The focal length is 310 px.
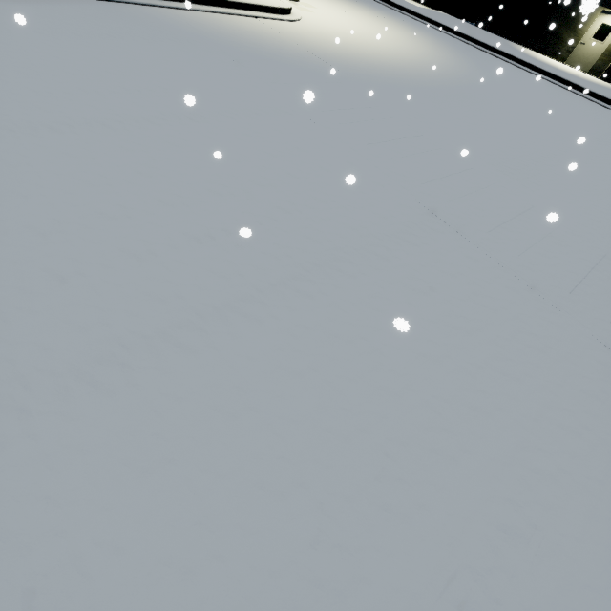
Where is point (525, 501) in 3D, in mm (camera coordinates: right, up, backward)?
(1730, -1543, -2402)

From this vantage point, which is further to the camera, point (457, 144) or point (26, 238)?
point (457, 144)

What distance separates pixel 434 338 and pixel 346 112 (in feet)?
18.9

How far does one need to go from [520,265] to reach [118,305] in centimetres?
511

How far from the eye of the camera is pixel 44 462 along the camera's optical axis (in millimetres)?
1929

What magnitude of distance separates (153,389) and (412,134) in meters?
7.19

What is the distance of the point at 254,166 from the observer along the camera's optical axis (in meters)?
4.54

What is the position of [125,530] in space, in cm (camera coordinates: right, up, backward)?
(-107, -133, -181)

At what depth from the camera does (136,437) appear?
211 centimetres

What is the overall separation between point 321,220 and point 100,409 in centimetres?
316

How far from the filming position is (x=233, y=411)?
2354 mm

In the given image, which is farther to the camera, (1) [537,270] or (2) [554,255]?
(2) [554,255]

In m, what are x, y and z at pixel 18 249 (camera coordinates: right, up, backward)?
(-2.66, 0.52, -2.83)

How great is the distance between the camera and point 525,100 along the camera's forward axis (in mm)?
11211

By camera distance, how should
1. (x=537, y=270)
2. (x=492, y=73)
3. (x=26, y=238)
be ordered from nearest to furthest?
1. (x=26, y=238)
2. (x=537, y=270)
3. (x=492, y=73)

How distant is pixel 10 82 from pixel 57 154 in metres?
2.11

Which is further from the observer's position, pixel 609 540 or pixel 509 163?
pixel 509 163

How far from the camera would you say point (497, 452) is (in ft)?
8.57

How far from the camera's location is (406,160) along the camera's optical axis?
584cm

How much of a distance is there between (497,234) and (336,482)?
4570mm

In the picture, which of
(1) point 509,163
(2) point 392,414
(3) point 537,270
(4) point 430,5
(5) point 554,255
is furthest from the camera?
(4) point 430,5

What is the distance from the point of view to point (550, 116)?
10.5 m

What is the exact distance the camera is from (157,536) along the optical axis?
1823 millimetres
